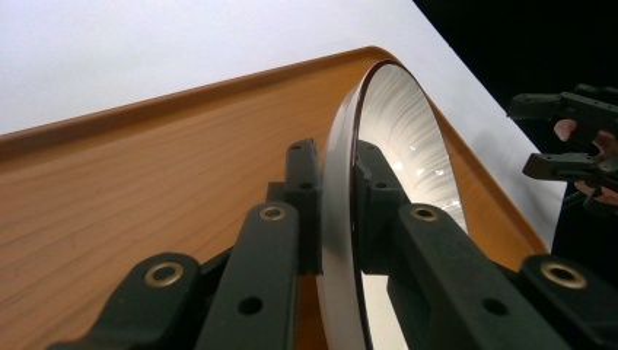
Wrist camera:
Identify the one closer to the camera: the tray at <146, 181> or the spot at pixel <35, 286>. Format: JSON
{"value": "spot at pixel <35, 286>"}
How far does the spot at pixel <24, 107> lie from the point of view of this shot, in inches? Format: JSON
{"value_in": 5.4}
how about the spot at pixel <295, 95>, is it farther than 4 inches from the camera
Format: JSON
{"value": true}
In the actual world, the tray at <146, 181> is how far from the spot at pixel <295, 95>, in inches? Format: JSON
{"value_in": 4.7}
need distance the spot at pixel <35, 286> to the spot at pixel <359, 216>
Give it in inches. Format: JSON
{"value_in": 4.6}
